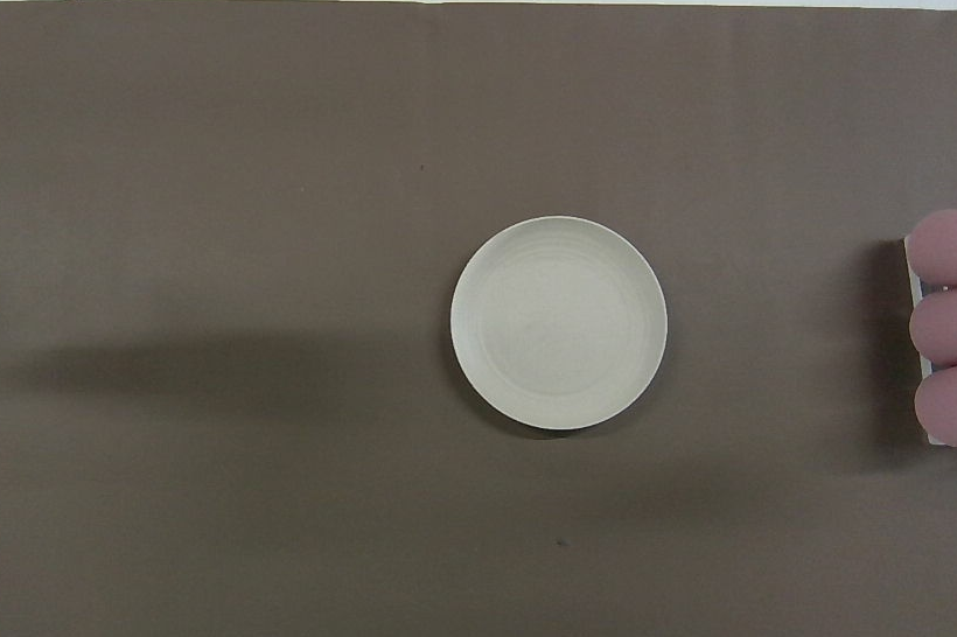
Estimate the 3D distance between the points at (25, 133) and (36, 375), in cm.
26.9
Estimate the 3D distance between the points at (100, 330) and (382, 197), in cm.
33.4
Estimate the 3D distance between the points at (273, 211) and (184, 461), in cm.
28.6
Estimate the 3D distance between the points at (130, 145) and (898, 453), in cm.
89.2
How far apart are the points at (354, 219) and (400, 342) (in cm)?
14.5
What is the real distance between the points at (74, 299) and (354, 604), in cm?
43.9
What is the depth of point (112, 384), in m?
0.850
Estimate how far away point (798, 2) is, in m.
0.899
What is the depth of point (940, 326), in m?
0.762
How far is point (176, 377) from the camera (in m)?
0.851
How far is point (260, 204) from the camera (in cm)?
87.8
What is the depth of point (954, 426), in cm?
75.5
